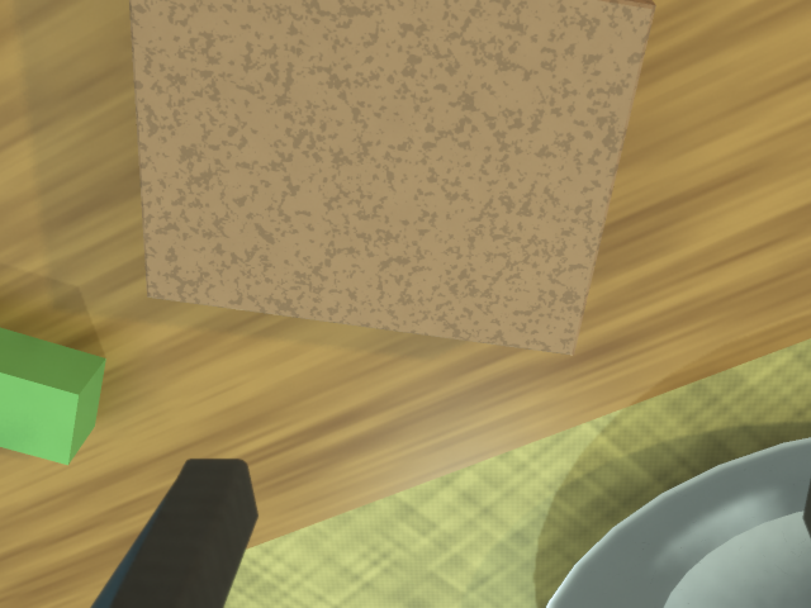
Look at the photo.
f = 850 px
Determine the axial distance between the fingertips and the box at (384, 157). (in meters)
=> 0.119 meters
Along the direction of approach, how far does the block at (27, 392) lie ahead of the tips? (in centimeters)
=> 13.2 centimeters
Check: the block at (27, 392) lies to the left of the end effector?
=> yes
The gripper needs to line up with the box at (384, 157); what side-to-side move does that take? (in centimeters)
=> left: 3.4 centimeters
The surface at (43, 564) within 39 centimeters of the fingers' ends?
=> yes
